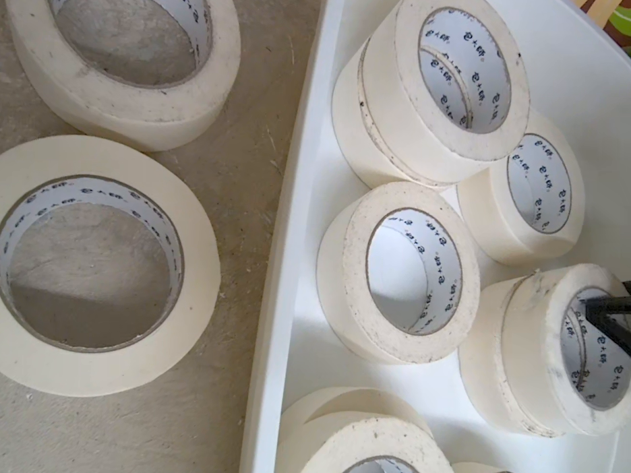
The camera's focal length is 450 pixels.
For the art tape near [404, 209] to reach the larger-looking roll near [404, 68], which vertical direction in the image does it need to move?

up

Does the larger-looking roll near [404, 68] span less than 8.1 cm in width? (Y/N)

N.

